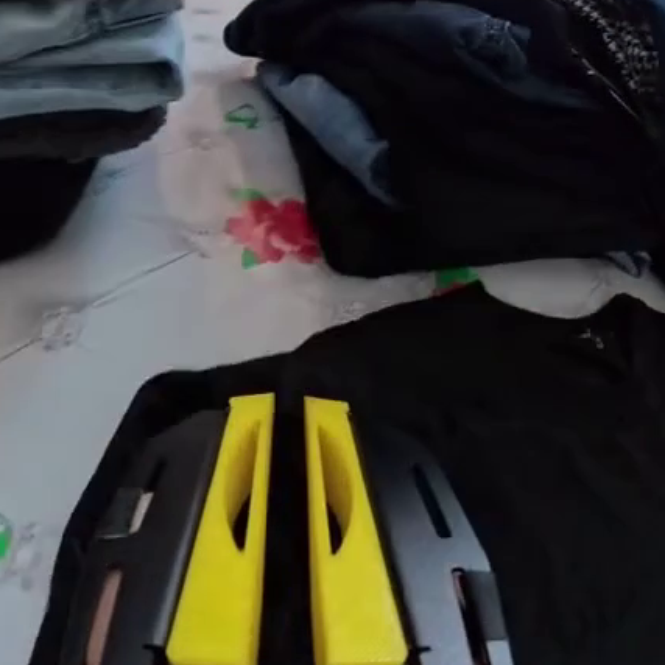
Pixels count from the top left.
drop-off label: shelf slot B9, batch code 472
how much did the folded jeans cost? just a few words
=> can't tell from a photo
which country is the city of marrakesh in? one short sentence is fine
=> marrakesh is in morocco.
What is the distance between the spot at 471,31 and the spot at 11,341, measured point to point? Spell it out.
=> thirty-three centimetres
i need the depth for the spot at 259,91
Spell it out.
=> forty-seven centimetres
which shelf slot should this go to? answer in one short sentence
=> it should go to shelf slot B9.
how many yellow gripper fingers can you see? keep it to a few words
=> two yellow fingers
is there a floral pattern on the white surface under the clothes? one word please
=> yes
